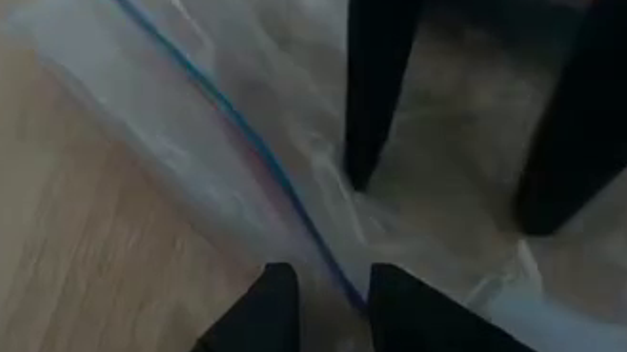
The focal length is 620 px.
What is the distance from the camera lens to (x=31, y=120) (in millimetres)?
122

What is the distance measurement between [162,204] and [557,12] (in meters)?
0.107

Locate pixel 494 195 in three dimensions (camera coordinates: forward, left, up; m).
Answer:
(0.133, -0.038, -0.004)

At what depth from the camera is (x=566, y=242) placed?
0.427 feet

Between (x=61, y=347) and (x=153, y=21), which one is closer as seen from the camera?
(x=61, y=347)

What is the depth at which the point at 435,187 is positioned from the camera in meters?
0.131

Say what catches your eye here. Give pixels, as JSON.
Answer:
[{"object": "clear plastic zip bag", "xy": [222, 122]}]

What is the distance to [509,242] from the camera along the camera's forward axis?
0.128 m

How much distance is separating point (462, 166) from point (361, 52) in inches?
1.59

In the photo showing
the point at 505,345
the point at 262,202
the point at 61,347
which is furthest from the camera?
the point at 262,202

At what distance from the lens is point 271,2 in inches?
5.87

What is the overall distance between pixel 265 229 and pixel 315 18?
57 mm

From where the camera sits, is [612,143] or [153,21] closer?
[612,143]

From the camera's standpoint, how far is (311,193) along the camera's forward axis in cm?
12.5

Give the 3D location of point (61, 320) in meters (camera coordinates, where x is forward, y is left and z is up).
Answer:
(0.104, 0.044, -0.025)

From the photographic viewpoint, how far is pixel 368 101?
4.50 inches

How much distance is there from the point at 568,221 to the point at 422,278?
3.7 centimetres

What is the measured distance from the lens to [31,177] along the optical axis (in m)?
0.116
